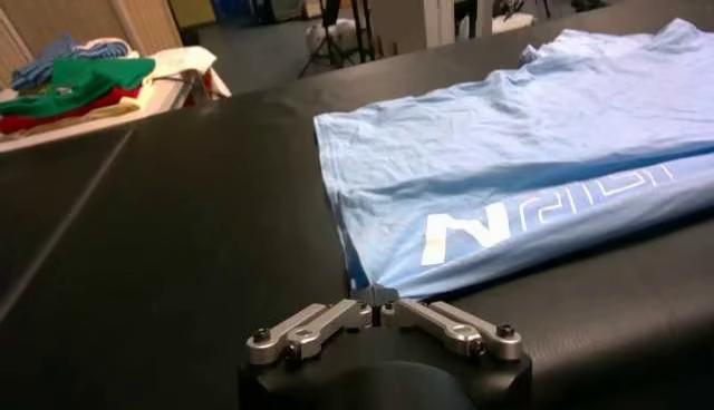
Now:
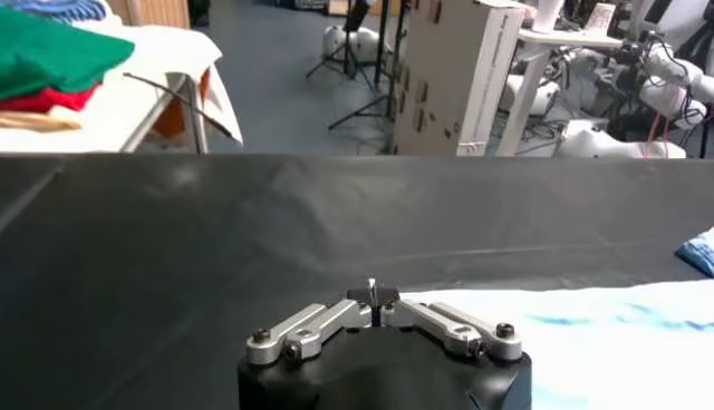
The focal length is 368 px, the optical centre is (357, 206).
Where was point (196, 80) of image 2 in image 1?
[202, 74]
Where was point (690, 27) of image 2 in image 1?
out of view
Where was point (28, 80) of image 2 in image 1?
[103, 84]
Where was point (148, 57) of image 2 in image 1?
[166, 67]
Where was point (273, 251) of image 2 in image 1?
[266, 123]
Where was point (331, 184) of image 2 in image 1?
[298, 91]
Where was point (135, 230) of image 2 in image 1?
[188, 134]
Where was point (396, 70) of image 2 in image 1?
[372, 43]
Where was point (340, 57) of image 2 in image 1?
[325, 51]
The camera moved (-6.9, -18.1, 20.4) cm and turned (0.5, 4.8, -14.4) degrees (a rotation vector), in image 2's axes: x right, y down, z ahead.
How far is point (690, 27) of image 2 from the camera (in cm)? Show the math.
In image 1: out of view, so can't triangulate
Depth by eye ≈ 151.0 cm
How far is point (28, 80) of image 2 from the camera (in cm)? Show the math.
In image 1: (103, 84)
Lens distortion: small
Corrected for the turn = (103, 84) rotated by (-0.5, -4.8, 14.4) degrees = (97, 14)
Parallax in x = 97 - 28 = 69 px
Pixels from centre = 97 - 357 = -260 px
Depth = (focal length × move right - pixels from centre × move ahead) / parallax = (368 × (-6.9) - (-260) × 20.4) / 69 = (-2539.2 - (-5304)) / 69 = 2764.8 / 69 = 40.1 cm
